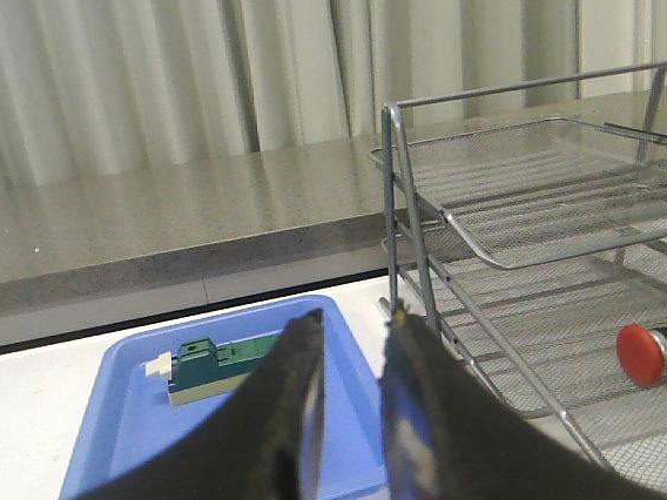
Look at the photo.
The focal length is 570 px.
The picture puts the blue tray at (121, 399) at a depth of 596 millimeters.
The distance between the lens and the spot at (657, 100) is 587 millimeters.
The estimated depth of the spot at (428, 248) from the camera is 525 millimeters.
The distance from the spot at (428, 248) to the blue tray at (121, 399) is 342 millimeters.
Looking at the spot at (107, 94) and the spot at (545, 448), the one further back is the spot at (107, 94).
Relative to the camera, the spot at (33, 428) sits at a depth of 584 millimeters.
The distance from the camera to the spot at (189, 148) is 1253 millimeters.
